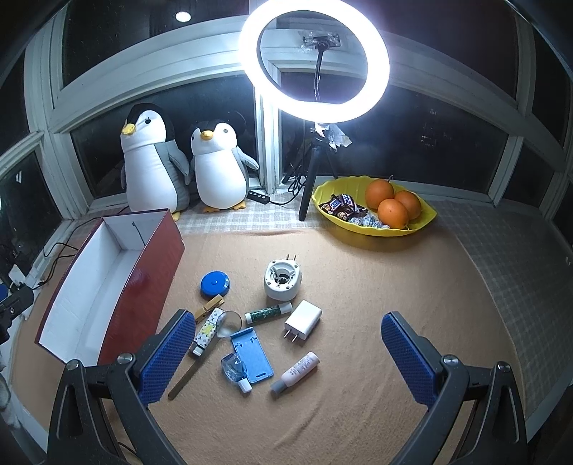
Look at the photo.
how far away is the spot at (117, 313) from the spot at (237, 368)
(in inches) approx 7 inches
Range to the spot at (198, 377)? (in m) 0.25 meters.
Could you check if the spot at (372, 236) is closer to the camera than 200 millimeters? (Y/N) N.
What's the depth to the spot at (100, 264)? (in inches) The depth is 14 inches.
